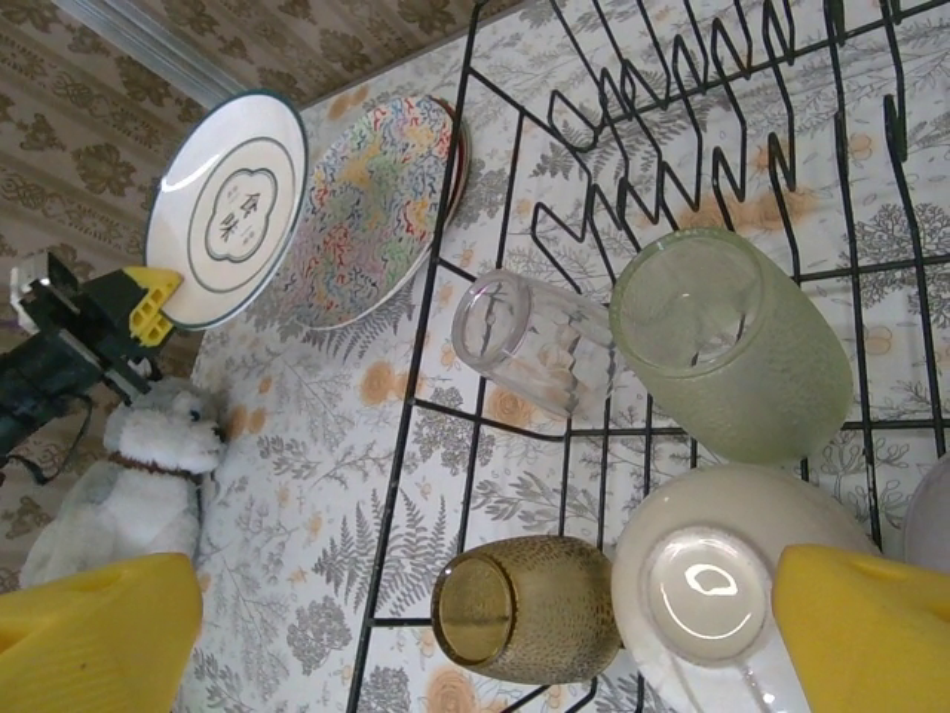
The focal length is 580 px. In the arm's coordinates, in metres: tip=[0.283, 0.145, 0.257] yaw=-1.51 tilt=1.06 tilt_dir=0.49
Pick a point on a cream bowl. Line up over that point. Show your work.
Cream bowl: pixel (701, 545)
Where the gripper would land: (746, 612)
Gap right in the picture ≈ -0.011 m
Gap up in the picture ≈ 0.024 m
Picture right, in the arm's axes = (cos(yaw), sin(yaw)) = (cos(-1.51), sin(-1.51)) = (0.061, -0.998)
Picture up, in the arm's axes = (-sin(yaw), cos(yaw)) = (0.998, 0.061)
Move = gap right × picture right + gap up × picture up = -0.011 × (0.061, -0.998) + 0.024 × (0.998, 0.061) = (0.023, 0.012) m
Target = tip + move = (0.283, 0.145) + (0.023, 0.012) = (0.306, 0.157) m
Length of the move = √(0.023² + 0.012²) = 0.026 m
Lined up before the move (within 0.02 m)? 0.026 ≥ 0.02, so no
